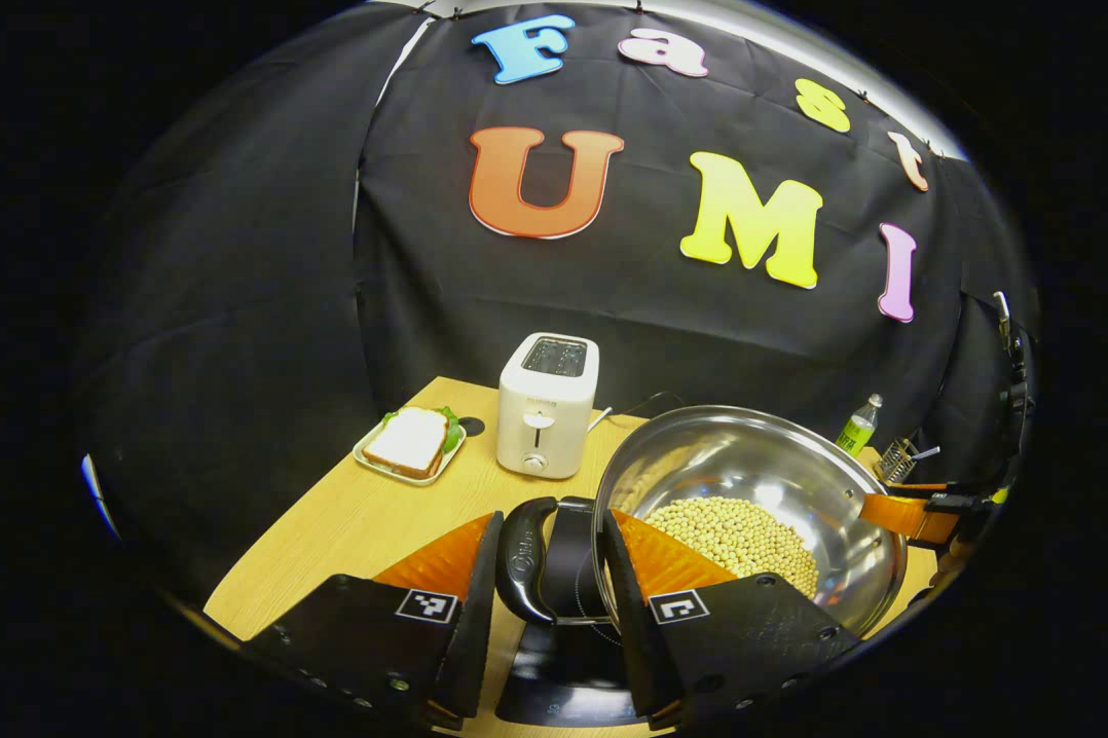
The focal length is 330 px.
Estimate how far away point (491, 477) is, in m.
0.412
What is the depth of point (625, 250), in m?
0.592
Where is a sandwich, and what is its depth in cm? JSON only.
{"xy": [404, 448], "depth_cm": 38.5}
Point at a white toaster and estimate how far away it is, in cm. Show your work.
Location: (550, 374)
Endpoints: (499, 396), (590, 412)
Size in pixels = √((590 - 499)² + (412 - 396)²) = 92 px
Physical size ≈ 10.9 cm
Depth = focal length × physical size / size in pixels = 330 × 10.9 / 92 = 39.1 cm
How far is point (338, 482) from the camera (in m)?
0.334
